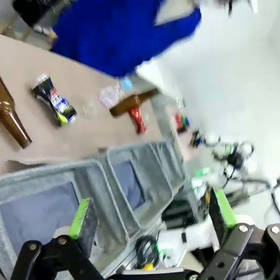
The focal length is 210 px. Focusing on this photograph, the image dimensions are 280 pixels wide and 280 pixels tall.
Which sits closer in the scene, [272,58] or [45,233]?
[45,233]

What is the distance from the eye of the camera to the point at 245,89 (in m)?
3.16

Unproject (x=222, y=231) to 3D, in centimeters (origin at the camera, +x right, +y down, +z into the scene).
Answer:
(4.6, 5.1, 10.4)

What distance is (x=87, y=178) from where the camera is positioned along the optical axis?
0.48 meters

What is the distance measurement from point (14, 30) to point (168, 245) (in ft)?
6.30

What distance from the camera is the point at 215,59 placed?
3.32 metres

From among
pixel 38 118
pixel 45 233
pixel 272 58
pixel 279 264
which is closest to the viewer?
pixel 279 264

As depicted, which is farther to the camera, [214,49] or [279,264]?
[214,49]

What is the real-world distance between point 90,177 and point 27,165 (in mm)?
150

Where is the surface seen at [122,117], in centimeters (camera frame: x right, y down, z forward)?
(-7.2, -9.3, 85.1)

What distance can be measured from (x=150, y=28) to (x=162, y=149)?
1.959 feet

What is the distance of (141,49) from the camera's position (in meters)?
0.93

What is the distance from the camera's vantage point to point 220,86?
332.9cm

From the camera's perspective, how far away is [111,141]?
0.71m

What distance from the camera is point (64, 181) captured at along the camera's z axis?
1.492 feet

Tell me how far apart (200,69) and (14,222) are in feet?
11.96

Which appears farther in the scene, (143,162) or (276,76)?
(276,76)

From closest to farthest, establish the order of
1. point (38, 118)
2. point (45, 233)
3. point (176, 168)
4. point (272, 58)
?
point (45, 233) < point (38, 118) < point (176, 168) < point (272, 58)

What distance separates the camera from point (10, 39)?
428 millimetres

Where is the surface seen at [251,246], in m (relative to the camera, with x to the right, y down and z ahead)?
(0.053, 0.051, 0.082)

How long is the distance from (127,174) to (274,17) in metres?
3.16

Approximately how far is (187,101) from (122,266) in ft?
10.58

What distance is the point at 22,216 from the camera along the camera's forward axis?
1.075ft
